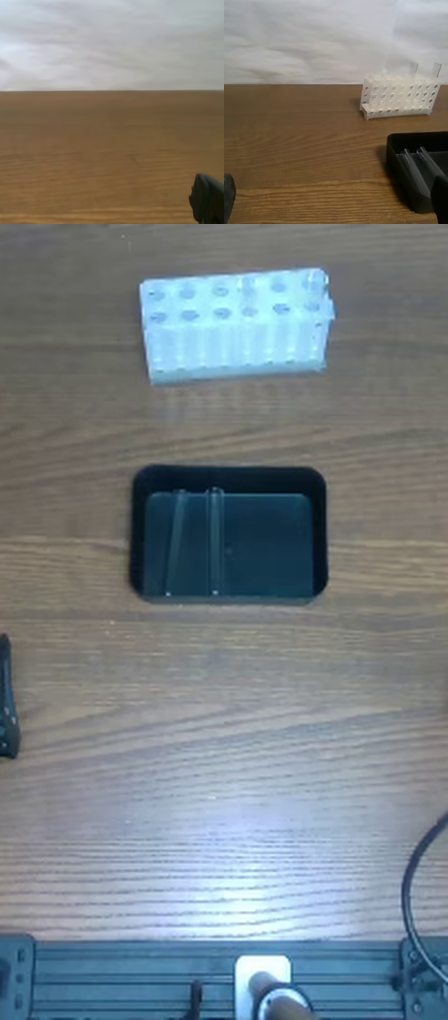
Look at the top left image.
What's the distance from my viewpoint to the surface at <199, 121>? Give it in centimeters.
56.1 centimeters
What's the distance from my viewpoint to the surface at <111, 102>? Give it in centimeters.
59.7 centimeters
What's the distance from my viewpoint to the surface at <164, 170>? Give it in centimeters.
39.9 centimeters
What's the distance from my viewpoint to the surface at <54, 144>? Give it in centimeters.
42.3 centimeters
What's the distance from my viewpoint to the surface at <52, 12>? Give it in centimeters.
53.5 centimeters
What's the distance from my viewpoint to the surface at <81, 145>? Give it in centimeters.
43.0 centimeters
